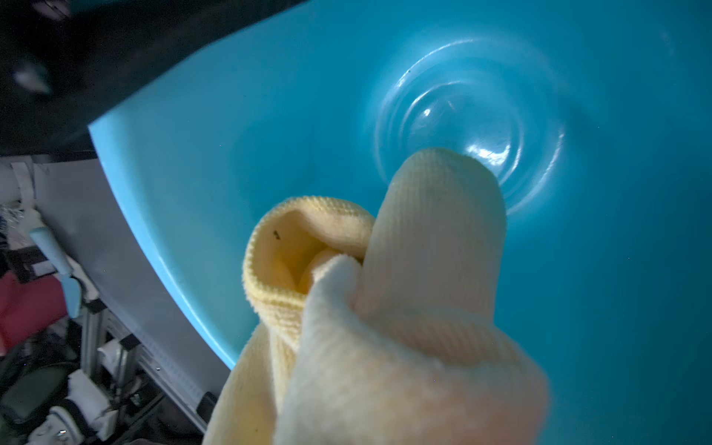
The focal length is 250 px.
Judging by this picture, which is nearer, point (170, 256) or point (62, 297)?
point (170, 256)

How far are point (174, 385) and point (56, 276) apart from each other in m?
0.349

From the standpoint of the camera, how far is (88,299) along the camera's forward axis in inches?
22.12

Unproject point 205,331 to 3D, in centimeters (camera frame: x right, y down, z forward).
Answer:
(-5.5, 4.0, 9.5)

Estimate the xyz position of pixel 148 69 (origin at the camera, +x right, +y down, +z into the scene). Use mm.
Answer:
(-50, -35, 62)

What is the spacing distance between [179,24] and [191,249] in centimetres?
6.4

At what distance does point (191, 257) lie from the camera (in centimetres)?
9.0

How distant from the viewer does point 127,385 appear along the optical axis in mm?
597

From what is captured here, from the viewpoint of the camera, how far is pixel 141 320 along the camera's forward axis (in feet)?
1.692

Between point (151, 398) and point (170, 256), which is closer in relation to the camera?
point (170, 256)

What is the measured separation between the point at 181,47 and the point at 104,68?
1.7 cm

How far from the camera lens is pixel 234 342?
9.8cm

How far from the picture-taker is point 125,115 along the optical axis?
0.071 m

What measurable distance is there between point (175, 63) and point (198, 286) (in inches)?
2.66

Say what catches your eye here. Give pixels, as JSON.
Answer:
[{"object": "cloth", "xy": [434, 238]}]

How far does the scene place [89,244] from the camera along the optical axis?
20.05 inches

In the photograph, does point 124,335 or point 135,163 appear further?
point 124,335

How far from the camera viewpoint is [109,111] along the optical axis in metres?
0.062
